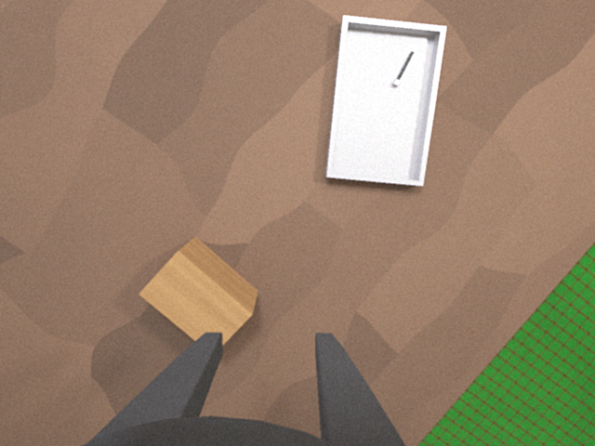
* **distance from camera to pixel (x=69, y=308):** 27.2 cm.
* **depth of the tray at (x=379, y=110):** 25.0 cm.
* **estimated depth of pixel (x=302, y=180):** 25.9 cm.
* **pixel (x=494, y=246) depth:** 26.9 cm.
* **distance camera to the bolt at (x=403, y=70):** 24.2 cm.
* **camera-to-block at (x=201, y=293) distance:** 22.8 cm.
